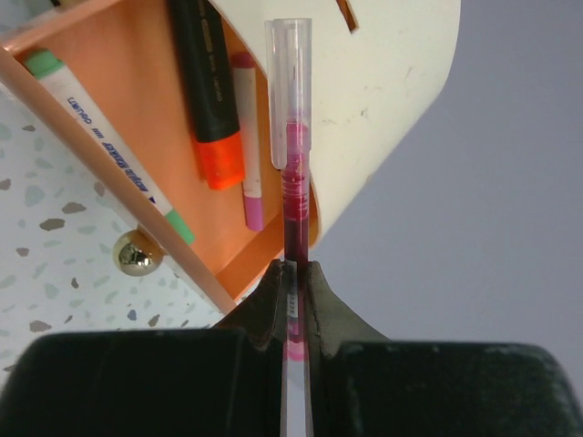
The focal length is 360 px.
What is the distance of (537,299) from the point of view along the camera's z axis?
39.0 cm

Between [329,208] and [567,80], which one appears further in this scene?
[567,80]

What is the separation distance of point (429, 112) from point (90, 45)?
390 mm

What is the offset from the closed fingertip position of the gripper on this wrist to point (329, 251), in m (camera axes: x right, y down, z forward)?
(0.050, 0.026, 0.424)

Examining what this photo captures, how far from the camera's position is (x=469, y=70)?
0.400 m

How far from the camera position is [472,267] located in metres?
0.431

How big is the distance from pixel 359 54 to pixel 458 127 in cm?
29.3

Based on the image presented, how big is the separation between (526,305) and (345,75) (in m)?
0.366

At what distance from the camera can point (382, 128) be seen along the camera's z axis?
21.1 cm

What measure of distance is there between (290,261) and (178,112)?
4.22 inches

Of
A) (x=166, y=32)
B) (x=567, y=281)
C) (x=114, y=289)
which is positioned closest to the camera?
(x=166, y=32)

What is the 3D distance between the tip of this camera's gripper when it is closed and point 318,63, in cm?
8.8

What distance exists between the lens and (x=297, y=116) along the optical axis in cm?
12.0

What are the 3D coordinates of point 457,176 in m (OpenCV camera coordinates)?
(0.190, -0.057, 0.426)

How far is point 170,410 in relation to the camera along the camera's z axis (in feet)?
0.099

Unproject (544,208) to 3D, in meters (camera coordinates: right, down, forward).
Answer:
(0.258, -0.017, 0.373)

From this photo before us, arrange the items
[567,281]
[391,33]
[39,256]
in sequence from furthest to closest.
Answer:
[567,281], [39,256], [391,33]

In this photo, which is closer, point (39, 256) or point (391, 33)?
point (391, 33)

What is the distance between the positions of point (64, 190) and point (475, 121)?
1.426 feet

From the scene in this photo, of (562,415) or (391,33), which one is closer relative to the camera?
(562,415)

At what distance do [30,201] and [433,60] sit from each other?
0.346m

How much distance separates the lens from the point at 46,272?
35.0 cm

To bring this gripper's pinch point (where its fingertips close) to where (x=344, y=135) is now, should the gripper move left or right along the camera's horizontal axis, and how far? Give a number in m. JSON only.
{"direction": "right", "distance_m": 0.025}

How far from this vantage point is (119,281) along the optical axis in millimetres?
419

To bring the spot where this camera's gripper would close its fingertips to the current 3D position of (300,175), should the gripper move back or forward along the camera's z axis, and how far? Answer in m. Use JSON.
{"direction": "back", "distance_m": 0.024}

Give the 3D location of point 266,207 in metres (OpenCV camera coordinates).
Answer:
(-0.025, -0.013, 0.273)

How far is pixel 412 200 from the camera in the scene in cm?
46.9
